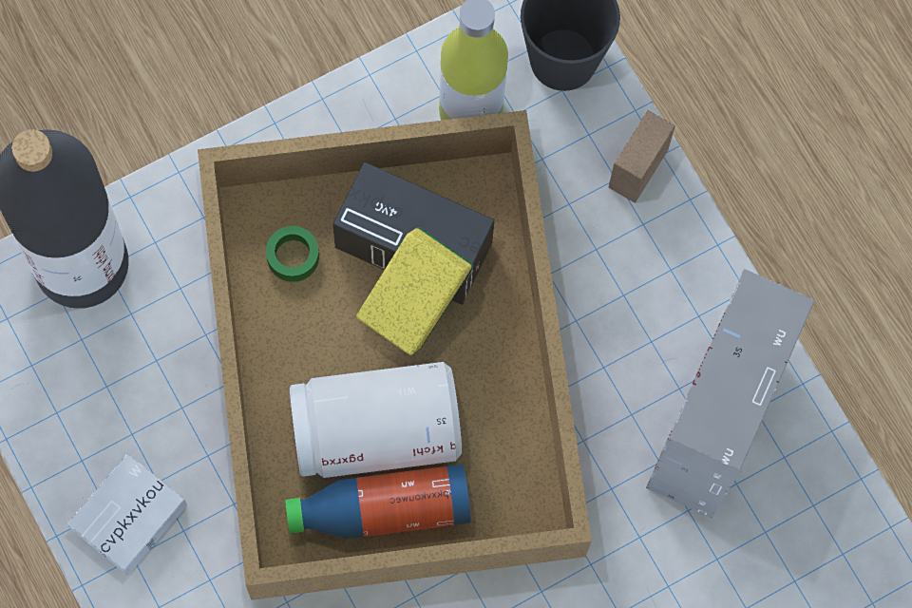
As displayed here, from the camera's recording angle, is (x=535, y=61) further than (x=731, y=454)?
Yes

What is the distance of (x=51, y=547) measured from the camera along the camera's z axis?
218.7 centimetres

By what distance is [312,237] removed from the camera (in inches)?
88.57

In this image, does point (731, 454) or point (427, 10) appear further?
point (427, 10)

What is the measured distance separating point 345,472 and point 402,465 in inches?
1.99

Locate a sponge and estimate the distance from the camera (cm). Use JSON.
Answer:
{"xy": [414, 290], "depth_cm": 216.5}

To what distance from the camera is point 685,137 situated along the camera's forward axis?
3.253 m

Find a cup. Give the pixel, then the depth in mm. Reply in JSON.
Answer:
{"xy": [568, 38], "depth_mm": 2328}

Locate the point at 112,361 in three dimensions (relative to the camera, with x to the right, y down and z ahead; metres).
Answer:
(-0.313, 0.052, 2.236)

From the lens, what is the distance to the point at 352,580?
2152mm

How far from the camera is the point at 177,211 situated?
7.472 feet

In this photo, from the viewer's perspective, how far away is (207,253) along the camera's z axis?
89.24 inches

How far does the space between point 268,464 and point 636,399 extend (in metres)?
0.338

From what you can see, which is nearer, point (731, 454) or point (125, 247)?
point (731, 454)

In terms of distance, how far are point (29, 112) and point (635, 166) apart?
4.129ft

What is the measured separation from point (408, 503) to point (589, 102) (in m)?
0.434

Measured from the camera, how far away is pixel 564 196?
7.508 feet

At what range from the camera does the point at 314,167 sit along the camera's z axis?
226.4 centimetres

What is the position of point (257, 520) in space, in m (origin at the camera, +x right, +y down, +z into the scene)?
(-0.177, 0.193, 2.194)
